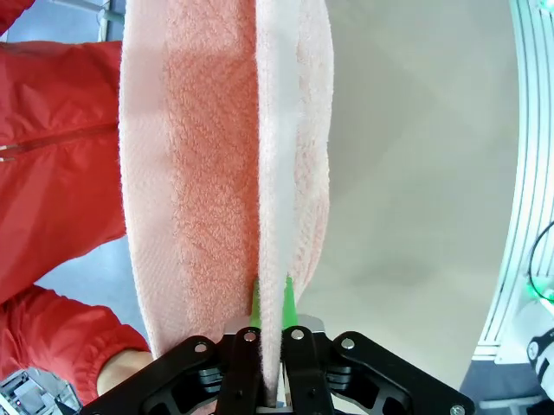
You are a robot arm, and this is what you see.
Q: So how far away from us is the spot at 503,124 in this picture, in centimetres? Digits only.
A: 37.6
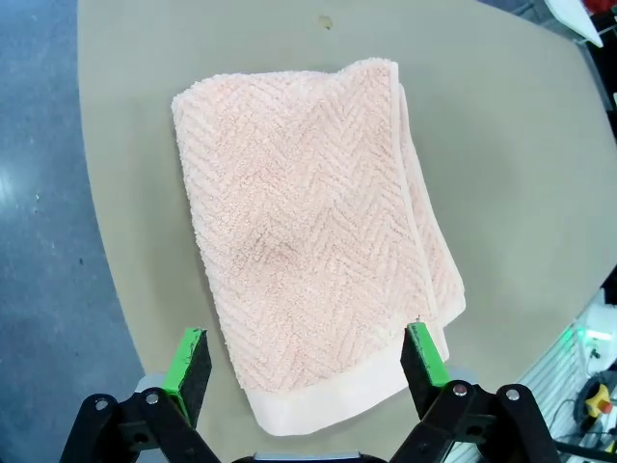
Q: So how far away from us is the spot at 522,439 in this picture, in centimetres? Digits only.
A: 7.2
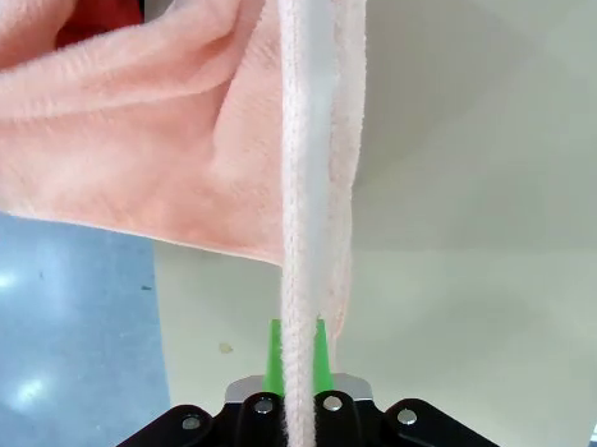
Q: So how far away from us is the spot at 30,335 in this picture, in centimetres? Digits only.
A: 209.0
